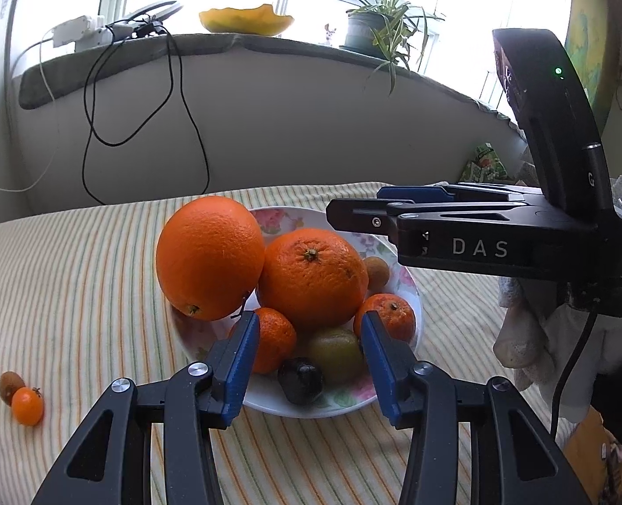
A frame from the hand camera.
Query: Estimate depth: the spot at (281,383). Use centimeters. Reply in plain English.
Result: The spot at (281,383) has a depth from the camera of 12.3 cm.
Query: From where this photo was taken, how far away is the spot at (384,275), in centimeters? Reply in plain English.
Result: The spot at (384,275) lies at roughly 19.3 cm from the camera.
Query: Please determine whether the spot at (213,214) is closer to the camera than the spot at (78,219). True or false?
Result: True.
Query: Depth to the spot at (201,222), please. Use centimeters. Reply in plain English.
Result: Relative to the camera, the spot at (201,222) sits at a depth of 12.6 cm.
Query: camera to the spot at (349,423) distance pls
Use centimeters. Reply in plain English.
Result: From where the picture was taken, the spot at (349,423) is about 13.9 cm away.
Query: How far does the spot at (367,117) lie from the point of view of this shot, in centimeters? Reply in plain English.
Result: Looking through the camera, the spot at (367,117) is about 51.0 cm away.
Query: Tell me how far it is between the spot at (384,275) and the spot at (213,214). Use centimeters. Reply in plain English.
Result: From the spot at (384,275) to the spot at (213,214) it is 12.7 cm.
